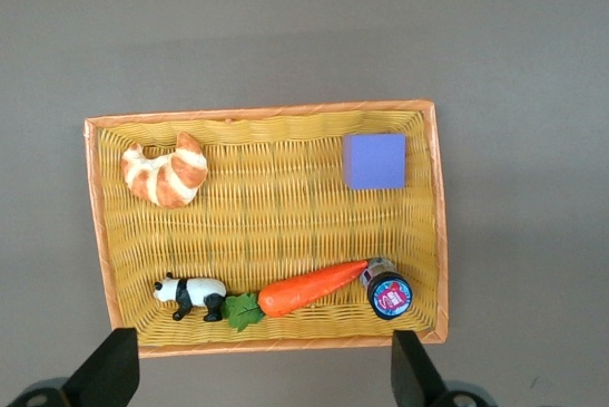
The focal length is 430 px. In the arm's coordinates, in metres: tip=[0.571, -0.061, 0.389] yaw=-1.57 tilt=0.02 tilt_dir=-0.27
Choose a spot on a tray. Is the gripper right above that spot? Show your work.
Tray: at (274, 214)
Going straight down, the gripper lands at: (282, 220)
Gap right in the picture ≈ -0.010 m
Gap up in the picture ≈ 0.007 m
Picture right, in the arm's axes = (cos(yaw), sin(yaw)) = (cos(-1.57), sin(-1.57)) = (0.001, -1.000)
Picture up, in the arm's axes = (-sin(yaw), cos(yaw)) = (1.000, 0.001)
Move = gap right × picture right + gap up × picture up = -0.010 × (0.001, -1.000) + 0.007 × (1.000, 0.001) = (0.007, 0.010) m
Target = tip + move = (0.571, -0.061) + (0.007, 0.010) = (0.578, -0.051) m
Distance to move = √(0.007² + 0.010²) = 0.012 m
Lined up (within 0.02 m)? 0.012 < 0.02, so yes
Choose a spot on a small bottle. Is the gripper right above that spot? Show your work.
Small bottle: at (389, 288)
Going straight down, the gripper lands at: (282, 220)
Gap right in the picture ≈ 0.117 m
Gap up in the picture ≈ -0.066 m
Picture right, in the arm's axes = (cos(yaw), sin(yaw)) = (cos(-1.57), sin(-1.57)) = (0.001, -1.000)
Picture up, in the arm's axes = (-sin(yaw), cos(yaw)) = (1.000, 0.001)
Move = gap right × picture right + gap up × picture up = 0.117 × (0.001, -1.000) + (-0.066) × (1.000, 0.001) = (-0.066, -0.117) m
Target = tip + move = (0.571, -0.061) + (-0.066, -0.117) = (0.505, -0.178) m
Distance to move = √((-0.066)² + (-0.117)²) = 0.134 m
Lined up (within 0.02 m)? 0.134 ≥ 0.02, so no
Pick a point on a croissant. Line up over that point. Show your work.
Croissant: at (168, 181)
Going straight down, the gripper lands at: (282, 220)
Gap right in the picture ≈ -0.130 m
Gap up in the picture ≈ 0.054 m
Picture right, in the arm's axes = (cos(yaw), sin(yaw)) = (cos(-1.57), sin(-1.57)) = (0.001, -1.000)
Picture up, in the arm's axes = (-sin(yaw), cos(yaw)) = (1.000, 0.001)
Move = gap right × picture right + gap up × picture up = -0.130 × (0.001, -1.000) + 0.054 × (1.000, 0.001) = (0.054, 0.130) m
Target = tip + move = (0.571, -0.061) + (0.054, 0.130) = (0.625, 0.069) m
Distance to move = √(0.054² + 0.130²) = 0.141 m
Lined up before moving (within 0.02 m)? 0.141 ≥ 0.02, so no
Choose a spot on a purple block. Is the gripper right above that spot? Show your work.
Purple block: at (373, 156)
Going straight down, the gripper lands at: (282, 220)
Gap right in the picture ≈ 0.104 m
Gap up in the picture ≈ 0.078 m
Picture right, in the arm's axes = (cos(yaw), sin(yaw)) = (cos(-1.57), sin(-1.57)) = (0.001, -1.000)
Picture up, in the arm's axes = (-sin(yaw), cos(yaw)) = (1.000, 0.001)
Move = gap right × picture right + gap up × picture up = 0.104 × (0.001, -1.000) + 0.078 × (1.000, 0.001) = (0.078, -0.104) m
Target = tip + move = (0.571, -0.061) + (0.078, -0.104) = (0.649, -0.165) m
Distance to move = √(0.078² + (-0.104)²) = 0.130 m
Lined up (within 0.02 m)? 0.130 ≥ 0.02, so no
